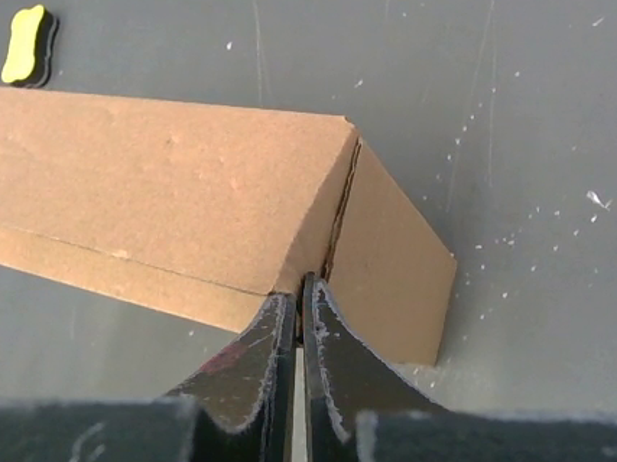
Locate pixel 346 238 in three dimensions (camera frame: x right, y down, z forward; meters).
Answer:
(0.011, 0.002, 0.169)

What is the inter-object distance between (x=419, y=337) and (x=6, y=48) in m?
0.475

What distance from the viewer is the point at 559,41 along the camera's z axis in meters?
0.324

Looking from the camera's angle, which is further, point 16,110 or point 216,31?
point 216,31

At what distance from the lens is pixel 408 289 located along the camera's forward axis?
0.236 meters

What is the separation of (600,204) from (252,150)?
215mm

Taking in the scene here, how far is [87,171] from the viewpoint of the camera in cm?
18.1

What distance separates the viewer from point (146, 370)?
0.383 meters

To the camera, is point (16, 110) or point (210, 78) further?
point (210, 78)

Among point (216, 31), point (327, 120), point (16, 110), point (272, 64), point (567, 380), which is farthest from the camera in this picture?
point (216, 31)

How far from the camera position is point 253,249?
14.8 cm

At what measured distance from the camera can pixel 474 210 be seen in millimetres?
322

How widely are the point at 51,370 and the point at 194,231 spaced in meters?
0.319

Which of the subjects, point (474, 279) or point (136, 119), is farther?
point (474, 279)

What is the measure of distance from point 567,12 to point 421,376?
22.8 cm

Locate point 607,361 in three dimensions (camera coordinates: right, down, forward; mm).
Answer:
(149, 65, 279)

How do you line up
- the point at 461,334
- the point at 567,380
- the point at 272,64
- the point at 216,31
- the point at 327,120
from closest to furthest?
1. the point at 327,120
2. the point at 567,380
3. the point at 461,334
4. the point at 272,64
5. the point at 216,31

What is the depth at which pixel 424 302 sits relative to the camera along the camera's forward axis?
10.42 inches

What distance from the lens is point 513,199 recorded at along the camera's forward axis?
1.030 ft

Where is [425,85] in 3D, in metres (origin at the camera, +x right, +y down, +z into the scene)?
(0.073, -0.091, 0.351)

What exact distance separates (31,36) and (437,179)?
1.232 feet

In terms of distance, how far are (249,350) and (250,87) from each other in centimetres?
33.1

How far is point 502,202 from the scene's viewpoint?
31.6 centimetres
